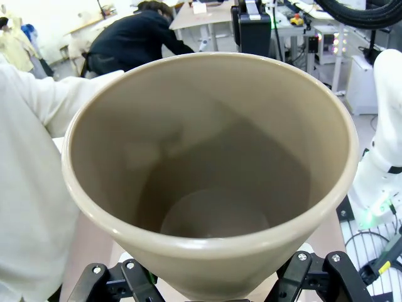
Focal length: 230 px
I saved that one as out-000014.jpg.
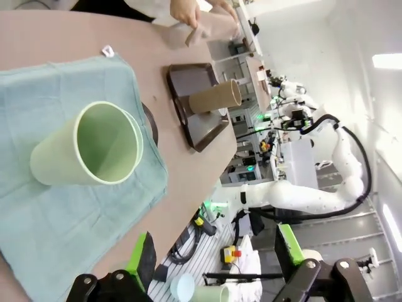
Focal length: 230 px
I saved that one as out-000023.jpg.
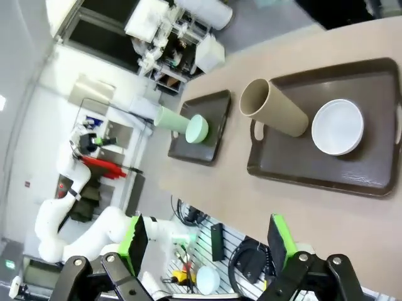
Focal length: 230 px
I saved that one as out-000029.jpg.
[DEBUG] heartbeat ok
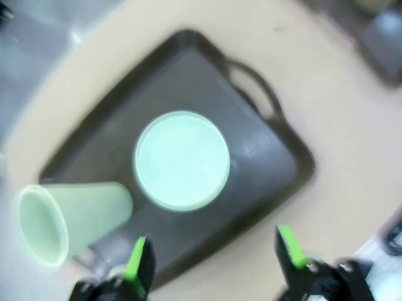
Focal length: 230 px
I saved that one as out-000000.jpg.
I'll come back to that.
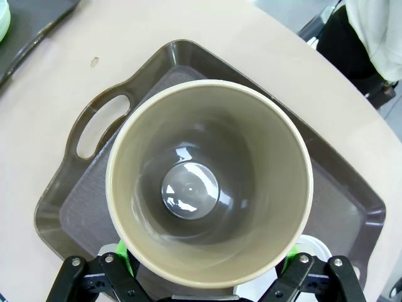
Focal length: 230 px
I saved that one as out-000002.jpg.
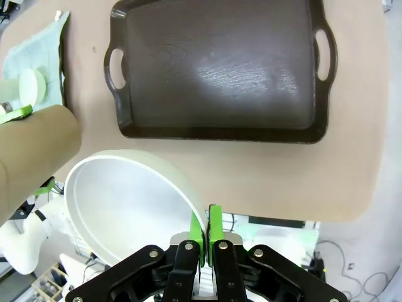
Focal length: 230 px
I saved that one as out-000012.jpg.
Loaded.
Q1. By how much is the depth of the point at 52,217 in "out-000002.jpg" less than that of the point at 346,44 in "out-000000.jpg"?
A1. 6.1 centimeters

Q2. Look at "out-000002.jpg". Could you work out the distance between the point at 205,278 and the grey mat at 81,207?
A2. 20.1 centimeters

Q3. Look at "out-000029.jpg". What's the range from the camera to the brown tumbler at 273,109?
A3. 43.0 centimeters

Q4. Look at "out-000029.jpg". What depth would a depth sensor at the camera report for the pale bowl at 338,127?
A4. 42.4 centimeters

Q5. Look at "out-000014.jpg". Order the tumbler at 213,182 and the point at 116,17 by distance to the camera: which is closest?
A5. the tumbler at 213,182

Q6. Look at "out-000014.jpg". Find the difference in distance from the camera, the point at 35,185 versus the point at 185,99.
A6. 26.5 centimeters

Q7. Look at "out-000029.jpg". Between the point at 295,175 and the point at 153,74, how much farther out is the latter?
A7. 293.8 centimeters

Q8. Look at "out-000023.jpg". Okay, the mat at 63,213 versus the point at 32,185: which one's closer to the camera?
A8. the point at 32,185

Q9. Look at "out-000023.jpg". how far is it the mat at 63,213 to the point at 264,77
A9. 272.7 centimeters

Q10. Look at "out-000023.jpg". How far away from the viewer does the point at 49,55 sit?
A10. 30.7 centimeters

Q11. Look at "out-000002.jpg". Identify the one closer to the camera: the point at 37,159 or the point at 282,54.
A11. the point at 37,159

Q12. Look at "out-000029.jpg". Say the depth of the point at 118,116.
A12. 389.5 centimeters

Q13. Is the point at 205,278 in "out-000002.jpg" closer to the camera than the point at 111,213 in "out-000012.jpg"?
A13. yes

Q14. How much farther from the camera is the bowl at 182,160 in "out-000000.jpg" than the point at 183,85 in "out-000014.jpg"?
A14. 16.0 centimeters

